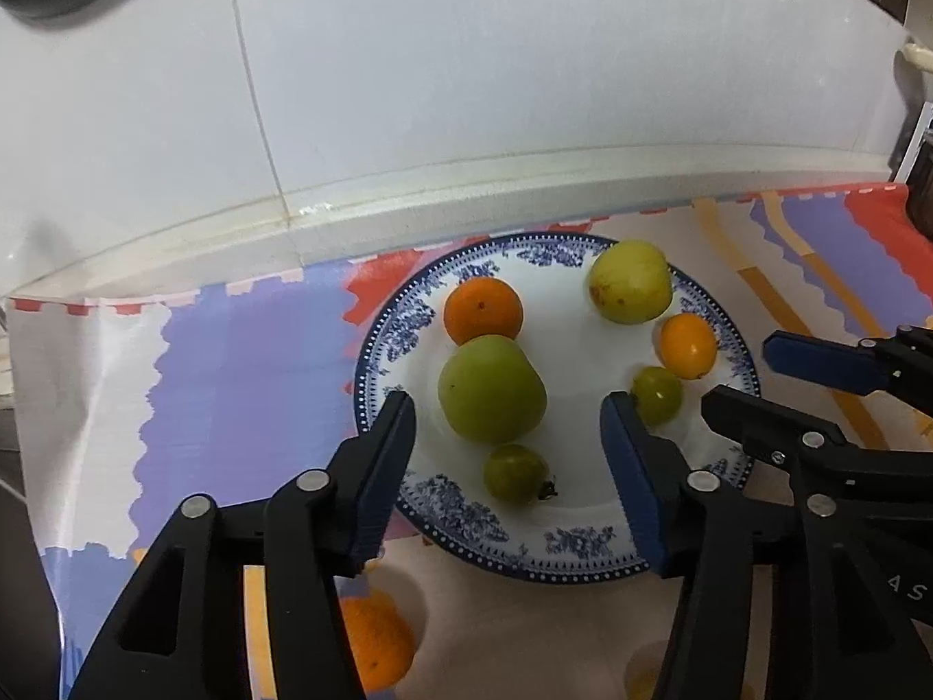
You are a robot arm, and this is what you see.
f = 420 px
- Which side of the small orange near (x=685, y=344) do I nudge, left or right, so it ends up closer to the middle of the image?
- right
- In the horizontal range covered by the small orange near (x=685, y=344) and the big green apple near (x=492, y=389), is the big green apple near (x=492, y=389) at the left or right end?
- left
